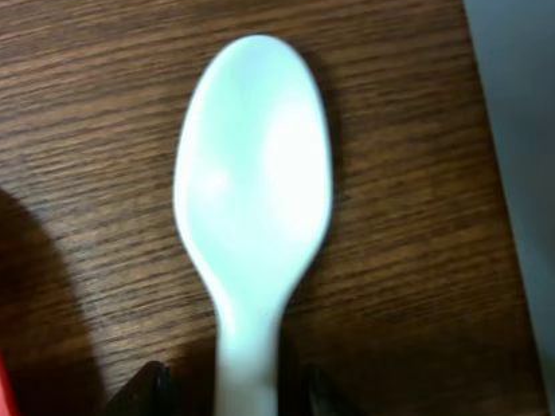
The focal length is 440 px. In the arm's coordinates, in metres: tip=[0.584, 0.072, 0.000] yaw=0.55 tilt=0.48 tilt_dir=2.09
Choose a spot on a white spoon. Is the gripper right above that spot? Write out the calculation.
White spoon: pixel (251, 199)
Spot straight below the gripper: (230, 382)
Error right in the image ≈ 0.004 m
Error up in the image ≈ 0.040 m
Image right, in the arm's axes = (cos(yaw), sin(yaw)) = (cos(0.55), sin(0.55)) = (0.853, 0.523)
Image up, in the arm's axes = (-sin(yaw), cos(yaw)) = (-0.523, 0.853)
Move = error right * image right + error up * image up = 0.004 * (0.853, 0.523) + 0.040 * (-0.523, 0.853) = (-0.018, 0.036) m
Target = tip + move = (0.584, 0.072) + (-0.018, 0.036) = (0.566, 0.108) m
Distance to move = sqrt((-0.018)^2 + 0.036^2) = 0.040 m
Lined up (within 0.02 m)? 0.040 >= 0.02, so no
